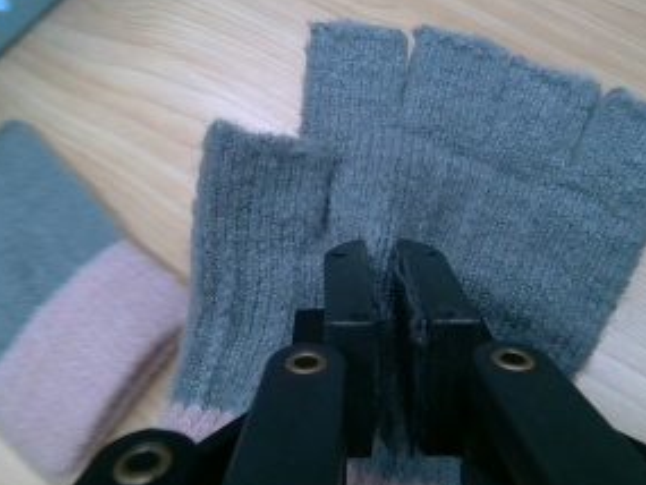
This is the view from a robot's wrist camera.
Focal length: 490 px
**Question:** Depth of pixel x=565, y=62 from the viewer?
Options: 17.5 inches | 9.6 inches | 31.9 inches
**Answer:** 9.6 inches

**Question:** Depth check: which is nearer the camera, pixel x=477, y=366 or pixel x=1, y=157?
Options: pixel x=477, y=366 | pixel x=1, y=157
**Answer:** pixel x=477, y=366

**Question:** Would you say pixel x=506, y=415 or pixel x=558, y=309 is farther from the camera?
Options: pixel x=558, y=309 | pixel x=506, y=415
**Answer:** pixel x=558, y=309

